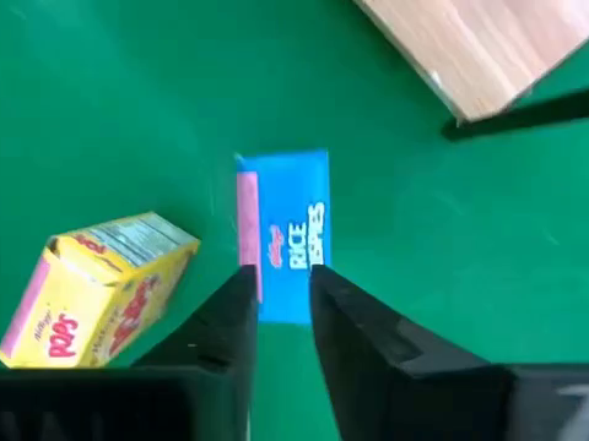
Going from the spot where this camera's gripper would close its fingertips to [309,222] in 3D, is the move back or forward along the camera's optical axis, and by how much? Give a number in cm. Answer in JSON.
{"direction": "forward", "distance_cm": 5.0}

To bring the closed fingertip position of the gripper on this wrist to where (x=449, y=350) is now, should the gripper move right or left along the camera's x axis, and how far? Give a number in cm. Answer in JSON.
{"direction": "right", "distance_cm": 2.5}

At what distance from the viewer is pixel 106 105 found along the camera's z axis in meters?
0.286

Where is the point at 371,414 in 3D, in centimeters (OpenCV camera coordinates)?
(1.3, 3.2, 6.8)

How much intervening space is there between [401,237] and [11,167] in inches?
12.03

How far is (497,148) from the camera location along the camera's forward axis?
271 millimetres

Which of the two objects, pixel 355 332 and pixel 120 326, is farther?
pixel 120 326

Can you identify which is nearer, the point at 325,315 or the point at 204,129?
the point at 325,315

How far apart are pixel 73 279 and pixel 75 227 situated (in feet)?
0.493

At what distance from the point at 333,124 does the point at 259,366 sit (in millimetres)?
187

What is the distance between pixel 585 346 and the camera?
11.10 inches

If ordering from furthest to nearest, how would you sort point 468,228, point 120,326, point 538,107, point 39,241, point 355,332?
1. point 39,241
2. point 468,228
3. point 120,326
4. point 538,107
5. point 355,332

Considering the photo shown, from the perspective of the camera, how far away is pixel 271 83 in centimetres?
27.6

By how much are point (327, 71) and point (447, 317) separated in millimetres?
189

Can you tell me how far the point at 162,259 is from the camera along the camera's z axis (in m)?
0.224

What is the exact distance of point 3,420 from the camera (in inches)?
1.26

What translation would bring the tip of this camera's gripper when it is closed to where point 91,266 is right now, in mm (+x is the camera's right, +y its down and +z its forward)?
(-92, 3, 63)

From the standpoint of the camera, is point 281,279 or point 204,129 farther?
point 204,129

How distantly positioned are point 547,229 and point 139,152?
0.940 feet

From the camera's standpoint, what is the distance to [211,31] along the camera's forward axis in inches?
10.81

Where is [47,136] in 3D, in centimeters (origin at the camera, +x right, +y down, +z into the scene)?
(-19.3, -6.6, 29.2)

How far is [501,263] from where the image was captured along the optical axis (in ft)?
0.918

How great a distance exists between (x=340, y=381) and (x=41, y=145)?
0.311m

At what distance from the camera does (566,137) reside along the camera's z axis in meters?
0.267

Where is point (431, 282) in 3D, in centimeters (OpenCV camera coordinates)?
(9.3, 4.3, 28.5)

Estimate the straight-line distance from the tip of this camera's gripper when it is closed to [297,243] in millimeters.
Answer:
52

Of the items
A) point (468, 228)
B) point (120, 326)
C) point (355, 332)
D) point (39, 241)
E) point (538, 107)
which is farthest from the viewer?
point (39, 241)
